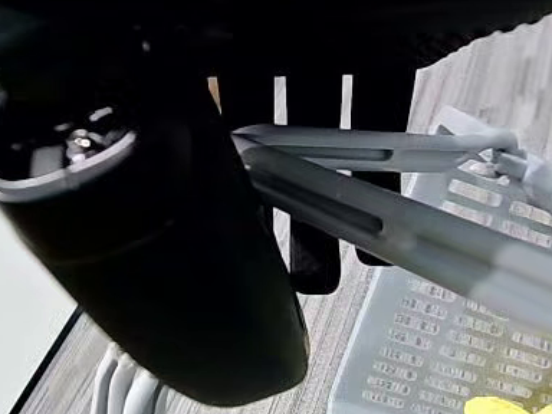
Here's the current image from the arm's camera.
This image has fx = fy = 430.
Range to the spot at 370,393? Answer in m. Digits only.
0.316
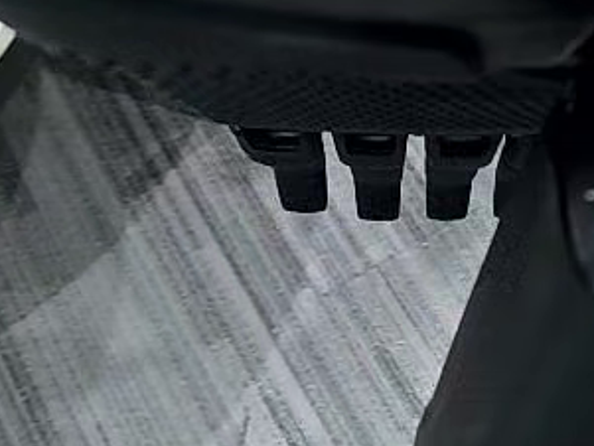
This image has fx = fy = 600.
Range to the spot at 101,152? Answer in m. Digits only.
0.766
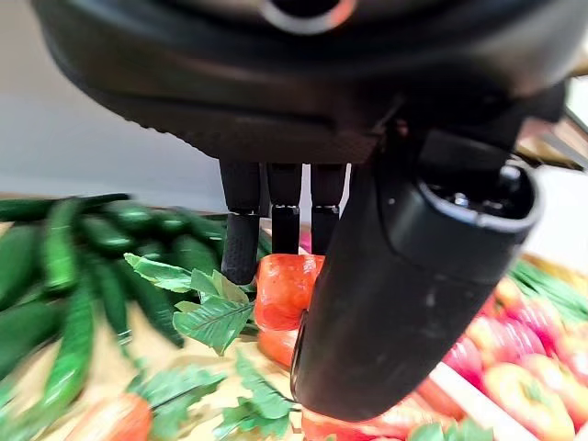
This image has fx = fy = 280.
Range to the spot at 231,192? Answer in m. Digits only.
0.140
